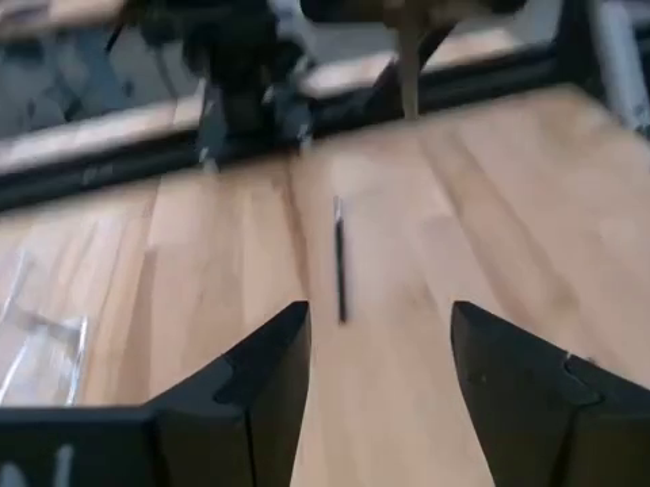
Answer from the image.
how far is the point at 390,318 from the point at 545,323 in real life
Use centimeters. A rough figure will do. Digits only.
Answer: 10
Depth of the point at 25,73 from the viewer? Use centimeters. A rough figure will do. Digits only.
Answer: 233
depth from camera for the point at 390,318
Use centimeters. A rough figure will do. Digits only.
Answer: 31
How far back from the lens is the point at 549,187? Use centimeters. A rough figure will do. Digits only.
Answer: 37
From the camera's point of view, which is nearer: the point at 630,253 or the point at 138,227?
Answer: point at 630,253
